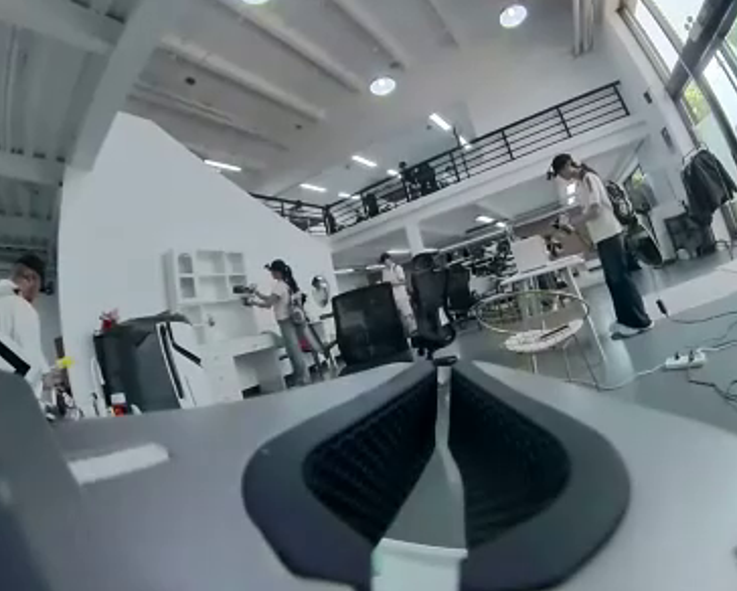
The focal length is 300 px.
Q1. Quick check: how far is the spot at column 233, row 264 from the spot at column 565, row 15 in meters?
A1. 7.43 m

Q2. Quick check: how far is the spot at column 630, row 304 from the spot at column 632, row 320 in meters?
A2. 0.14 m

Q3. Quick check: how far is the spot at column 598, row 207 from the spot at column 322, row 71 in meters?
A3. 6.11 m

Q4. I'd like the distance from the camera to the spot at column 632, row 320. I need it in meters.
A4. 1.78 m

Q5. How far does the camera sit from the spot at column 353, row 254 in meters?
A5. 7.75 m

Q6. Estimate depth: the spot at column 630, row 304. I need it in meters.
A6. 1.75 m

